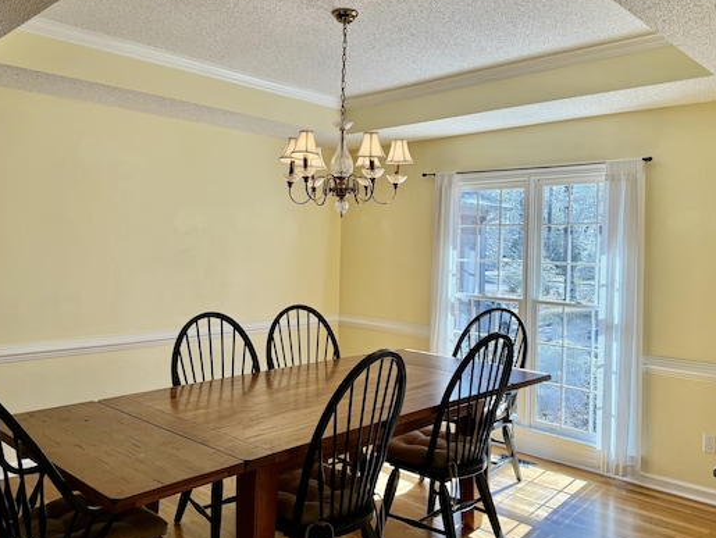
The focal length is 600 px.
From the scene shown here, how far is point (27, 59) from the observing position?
3.11 metres

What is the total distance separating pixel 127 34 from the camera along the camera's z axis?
131 inches

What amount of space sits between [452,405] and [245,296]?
260 cm

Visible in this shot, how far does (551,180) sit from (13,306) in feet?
12.1

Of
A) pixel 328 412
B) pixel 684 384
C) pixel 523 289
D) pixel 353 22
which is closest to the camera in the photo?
pixel 328 412

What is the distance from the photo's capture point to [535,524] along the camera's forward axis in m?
3.24

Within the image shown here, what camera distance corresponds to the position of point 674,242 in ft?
12.3

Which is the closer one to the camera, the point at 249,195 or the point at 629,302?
the point at 629,302

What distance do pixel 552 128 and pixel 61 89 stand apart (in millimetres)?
3287

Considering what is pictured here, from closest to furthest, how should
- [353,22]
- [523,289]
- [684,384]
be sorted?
[353,22]
[684,384]
[523,289]

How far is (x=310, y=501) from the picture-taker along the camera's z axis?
2.25 meters

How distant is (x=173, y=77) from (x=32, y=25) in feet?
2.82

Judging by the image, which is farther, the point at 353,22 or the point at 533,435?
the point at 533,435

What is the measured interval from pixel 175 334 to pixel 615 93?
3.34m

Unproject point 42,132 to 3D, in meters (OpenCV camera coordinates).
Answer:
(-1.98, -0.85, 3.64)

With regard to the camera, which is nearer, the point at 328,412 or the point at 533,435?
the point at 328,412

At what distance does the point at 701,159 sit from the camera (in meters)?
3.65

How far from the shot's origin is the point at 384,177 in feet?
17.7

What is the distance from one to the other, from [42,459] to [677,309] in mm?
3554

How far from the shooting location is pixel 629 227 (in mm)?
3874

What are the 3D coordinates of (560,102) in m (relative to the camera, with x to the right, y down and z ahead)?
(1.26, -1.04, 3.69)

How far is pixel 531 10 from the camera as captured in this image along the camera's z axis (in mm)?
2919

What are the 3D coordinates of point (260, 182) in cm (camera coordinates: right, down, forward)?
(-81, -72, 493)
